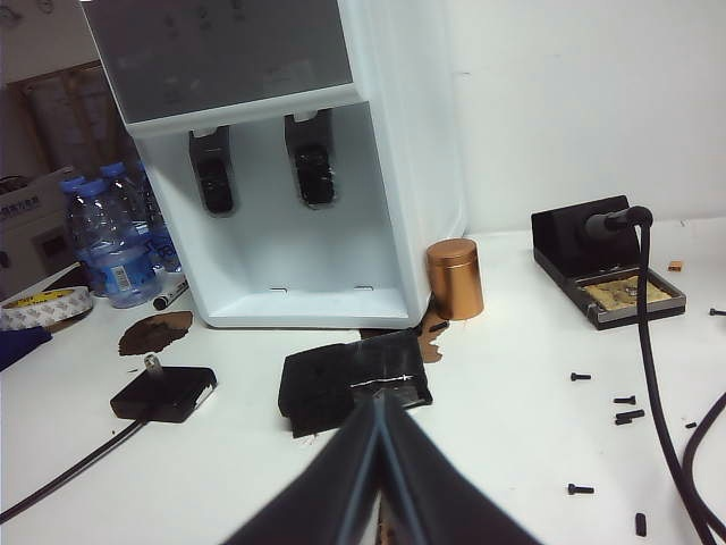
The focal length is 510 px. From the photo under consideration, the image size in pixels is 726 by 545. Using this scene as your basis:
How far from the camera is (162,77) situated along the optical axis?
42.4 centimetres

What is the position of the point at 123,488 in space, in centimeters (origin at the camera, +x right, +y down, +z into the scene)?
(-16.9, 14.9, 35.6)

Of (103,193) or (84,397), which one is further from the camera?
(103,193)

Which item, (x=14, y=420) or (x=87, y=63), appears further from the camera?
(x=87, y=63)

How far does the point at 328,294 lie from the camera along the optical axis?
52.9cm

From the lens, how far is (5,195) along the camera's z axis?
1491mm

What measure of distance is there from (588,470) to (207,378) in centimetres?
29.7

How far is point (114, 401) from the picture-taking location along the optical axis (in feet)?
1.39

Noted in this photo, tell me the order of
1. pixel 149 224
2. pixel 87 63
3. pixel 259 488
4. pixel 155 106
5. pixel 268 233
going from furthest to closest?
pixel 87 63
pixel 149 224
pixel 268 233
pixel 155 106
pixel 259 488

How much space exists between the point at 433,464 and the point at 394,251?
41.3 cm

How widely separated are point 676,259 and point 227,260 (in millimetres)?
442

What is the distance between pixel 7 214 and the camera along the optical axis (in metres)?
1.50

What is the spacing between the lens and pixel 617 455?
29.8 centimetres

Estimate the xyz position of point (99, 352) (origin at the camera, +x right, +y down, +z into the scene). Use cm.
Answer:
(-29.0, 8.7, 55.6)

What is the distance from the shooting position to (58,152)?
1.85 meters

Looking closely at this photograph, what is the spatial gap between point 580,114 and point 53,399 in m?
0.60

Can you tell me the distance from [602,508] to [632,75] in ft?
1.45

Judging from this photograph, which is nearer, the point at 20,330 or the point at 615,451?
the point at 615,451

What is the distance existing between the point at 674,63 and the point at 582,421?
39.4cm

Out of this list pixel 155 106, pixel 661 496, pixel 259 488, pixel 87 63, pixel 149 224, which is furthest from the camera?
pixel 87 63

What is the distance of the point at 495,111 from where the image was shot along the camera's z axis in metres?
0.59

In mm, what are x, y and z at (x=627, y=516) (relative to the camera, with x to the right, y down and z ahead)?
(131, 124, 263)

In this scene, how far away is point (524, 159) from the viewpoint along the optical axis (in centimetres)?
60.1
